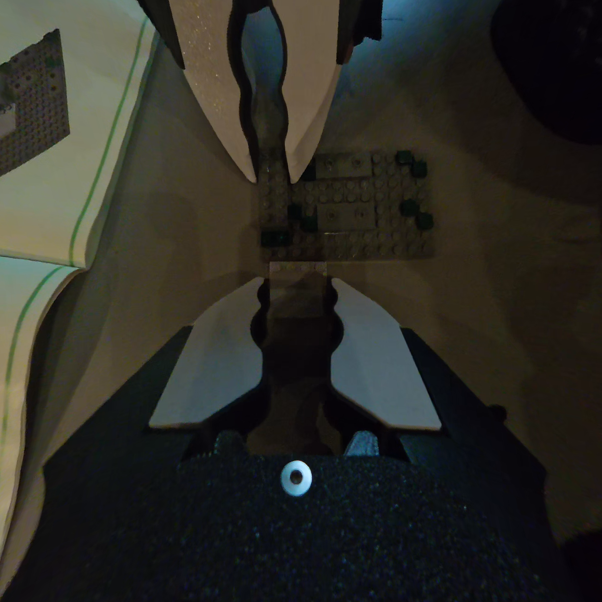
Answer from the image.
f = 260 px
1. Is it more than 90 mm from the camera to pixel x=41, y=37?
Yes.
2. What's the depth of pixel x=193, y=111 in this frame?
About 165 mm from the camera.
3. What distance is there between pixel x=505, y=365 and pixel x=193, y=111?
About 239 mm.
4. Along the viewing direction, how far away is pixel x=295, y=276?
That's 143 mm.
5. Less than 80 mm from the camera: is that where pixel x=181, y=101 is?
No.
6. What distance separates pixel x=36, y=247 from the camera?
Maybe 148 mm.
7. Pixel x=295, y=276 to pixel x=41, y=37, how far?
I'd say 237 mm.
